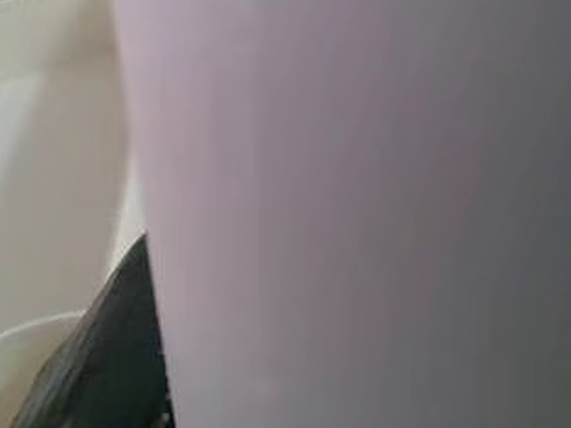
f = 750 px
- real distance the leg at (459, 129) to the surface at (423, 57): 0.005m
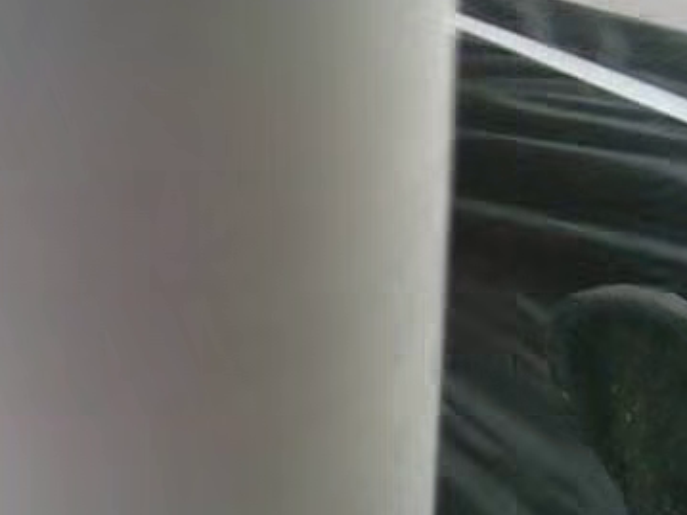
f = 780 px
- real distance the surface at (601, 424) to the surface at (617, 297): 0.016m
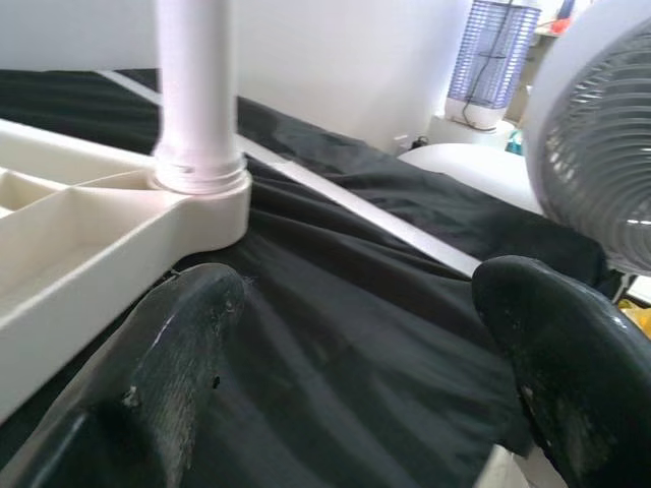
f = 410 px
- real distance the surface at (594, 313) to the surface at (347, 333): 0.250m
